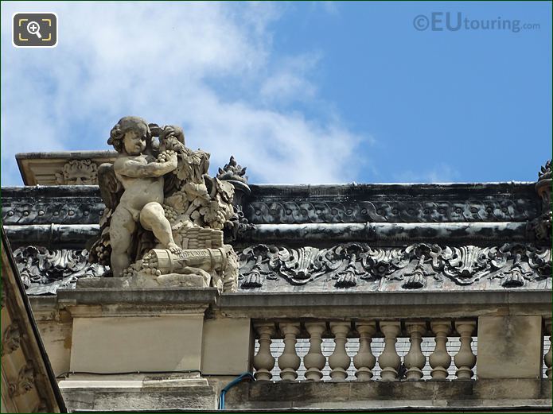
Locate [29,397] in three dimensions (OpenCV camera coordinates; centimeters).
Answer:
(-232, 180, 2694)

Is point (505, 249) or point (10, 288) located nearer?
point (10, 288)

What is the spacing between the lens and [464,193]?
34.2 m

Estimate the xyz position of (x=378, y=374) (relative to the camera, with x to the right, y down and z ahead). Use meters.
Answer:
(1.17, 1.93, 32.88)

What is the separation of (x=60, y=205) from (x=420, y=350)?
672 cm

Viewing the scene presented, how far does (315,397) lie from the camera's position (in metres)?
29.0

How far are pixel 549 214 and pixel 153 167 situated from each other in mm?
5039

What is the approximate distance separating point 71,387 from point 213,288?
6.05ft

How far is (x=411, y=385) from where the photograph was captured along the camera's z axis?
28.8m

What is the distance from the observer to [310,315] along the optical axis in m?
29.5

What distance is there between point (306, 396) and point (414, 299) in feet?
4.90

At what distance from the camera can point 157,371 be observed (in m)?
29.3

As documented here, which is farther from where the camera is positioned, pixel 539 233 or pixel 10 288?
pixel 539 233

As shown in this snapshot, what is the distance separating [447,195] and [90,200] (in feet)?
14.1

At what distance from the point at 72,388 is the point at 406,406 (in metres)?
3.45

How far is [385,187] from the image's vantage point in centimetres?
3422

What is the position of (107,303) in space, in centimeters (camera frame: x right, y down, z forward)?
(-176, 101, 2980)

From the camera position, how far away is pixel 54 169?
138 feet

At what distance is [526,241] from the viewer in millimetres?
33094

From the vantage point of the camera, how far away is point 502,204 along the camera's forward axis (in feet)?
111
